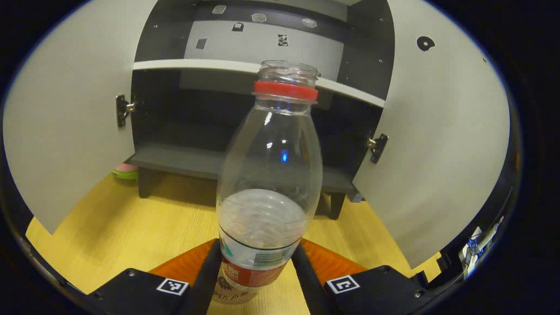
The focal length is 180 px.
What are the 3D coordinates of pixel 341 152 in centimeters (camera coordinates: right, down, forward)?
(15.2, -1.5, 41.0)

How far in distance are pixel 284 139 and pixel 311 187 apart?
0.031 metres

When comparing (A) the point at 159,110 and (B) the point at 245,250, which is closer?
(B) the point at 245,250

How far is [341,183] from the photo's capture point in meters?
0.331

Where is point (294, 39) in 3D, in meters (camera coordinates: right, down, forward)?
(0.059, -0.409, 0.421)

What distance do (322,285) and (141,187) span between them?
38.9 centimetres

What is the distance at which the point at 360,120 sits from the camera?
1.130 feet

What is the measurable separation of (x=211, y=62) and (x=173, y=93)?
0.272m

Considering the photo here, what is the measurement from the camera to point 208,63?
20.2cm

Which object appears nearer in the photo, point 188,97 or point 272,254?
point 272,254

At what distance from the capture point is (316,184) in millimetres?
90

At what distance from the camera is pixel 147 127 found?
28.5 cm

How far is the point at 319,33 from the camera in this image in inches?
16.28

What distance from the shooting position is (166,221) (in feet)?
0.886

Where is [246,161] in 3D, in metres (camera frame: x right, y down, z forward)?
(-0.016, 0.002, 0.082)

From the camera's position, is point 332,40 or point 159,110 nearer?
point 159,110

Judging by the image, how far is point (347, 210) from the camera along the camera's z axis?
0.442m

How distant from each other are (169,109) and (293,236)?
47.5 cm

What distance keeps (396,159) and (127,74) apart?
0.456 m

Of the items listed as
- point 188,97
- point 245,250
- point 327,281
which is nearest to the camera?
point 327,281

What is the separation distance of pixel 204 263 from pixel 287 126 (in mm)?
112

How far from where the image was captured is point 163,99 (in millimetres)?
332

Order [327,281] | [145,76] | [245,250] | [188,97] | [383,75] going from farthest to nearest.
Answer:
1. [188,97]
2. [383,75]
3. [145,76]
4. [245,250]
5. [327,281]
